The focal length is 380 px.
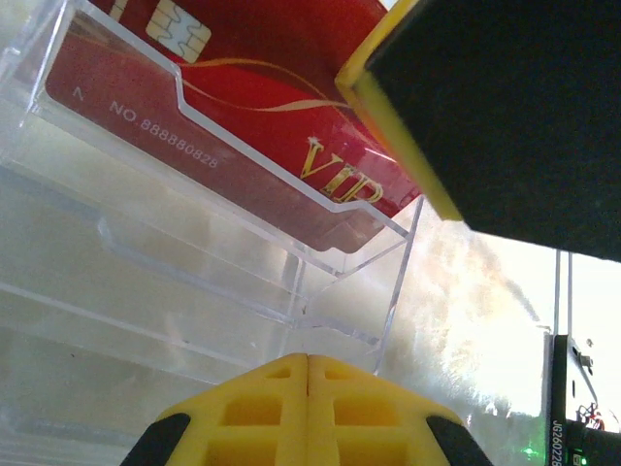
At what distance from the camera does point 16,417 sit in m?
0.094

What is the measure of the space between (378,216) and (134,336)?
0.081 m

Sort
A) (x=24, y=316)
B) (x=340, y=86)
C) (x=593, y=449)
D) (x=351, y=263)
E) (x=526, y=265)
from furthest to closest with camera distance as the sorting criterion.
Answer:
(x=526, y=265)
(x=593, y=449)
(x=351, y=263)
(x=24, y=316)
(x=340, y=86)

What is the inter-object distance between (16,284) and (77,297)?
14mm

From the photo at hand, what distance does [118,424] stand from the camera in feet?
0.352

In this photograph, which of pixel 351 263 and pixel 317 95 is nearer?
pixel 317 95

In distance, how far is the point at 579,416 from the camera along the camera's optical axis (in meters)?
0.302

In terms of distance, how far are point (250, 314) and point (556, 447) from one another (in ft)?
0.897

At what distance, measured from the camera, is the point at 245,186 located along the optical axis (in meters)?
0.102

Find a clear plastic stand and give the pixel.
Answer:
(194, 282)

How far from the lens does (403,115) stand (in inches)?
2.06

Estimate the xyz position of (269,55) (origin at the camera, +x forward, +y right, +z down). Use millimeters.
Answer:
(80, -7, -38)

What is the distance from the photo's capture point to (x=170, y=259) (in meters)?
0.127

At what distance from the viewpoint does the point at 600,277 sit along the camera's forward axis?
0.457 m

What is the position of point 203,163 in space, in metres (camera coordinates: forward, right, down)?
(0.096, -0.025, -0.018)

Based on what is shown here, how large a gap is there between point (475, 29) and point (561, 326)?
387mm

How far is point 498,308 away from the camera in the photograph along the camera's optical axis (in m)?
0.271

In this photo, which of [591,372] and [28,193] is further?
[591,372]
